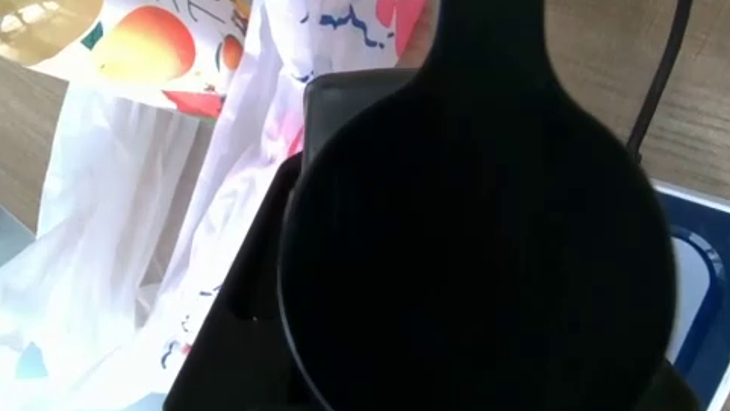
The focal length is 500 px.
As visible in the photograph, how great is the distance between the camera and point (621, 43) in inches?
8.59

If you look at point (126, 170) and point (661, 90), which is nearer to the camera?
point (661, 90)

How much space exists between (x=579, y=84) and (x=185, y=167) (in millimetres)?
230

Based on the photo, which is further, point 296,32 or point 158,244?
point 158,244

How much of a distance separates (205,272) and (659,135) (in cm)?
20.7

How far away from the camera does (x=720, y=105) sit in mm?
203

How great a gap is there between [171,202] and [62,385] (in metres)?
0.118

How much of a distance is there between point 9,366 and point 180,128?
160mm

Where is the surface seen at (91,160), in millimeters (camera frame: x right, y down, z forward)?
(-169, -28, 295)

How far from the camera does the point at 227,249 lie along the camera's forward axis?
8.59 inches

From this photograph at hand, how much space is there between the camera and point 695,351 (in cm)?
14.8

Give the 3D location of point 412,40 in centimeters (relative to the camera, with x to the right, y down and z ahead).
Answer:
(2.4, -8.3, 24.4)

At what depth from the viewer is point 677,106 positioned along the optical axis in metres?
0.209

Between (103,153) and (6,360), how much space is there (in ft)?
0.414

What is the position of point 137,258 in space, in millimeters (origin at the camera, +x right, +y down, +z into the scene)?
(-145, 33, 308)

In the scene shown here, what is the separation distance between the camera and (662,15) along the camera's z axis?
8.33 inches

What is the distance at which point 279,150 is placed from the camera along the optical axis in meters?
0.204

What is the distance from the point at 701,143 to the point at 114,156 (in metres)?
0.312

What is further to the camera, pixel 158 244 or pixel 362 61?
pixel 158 244

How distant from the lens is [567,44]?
228mm

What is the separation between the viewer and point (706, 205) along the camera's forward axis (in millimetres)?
148
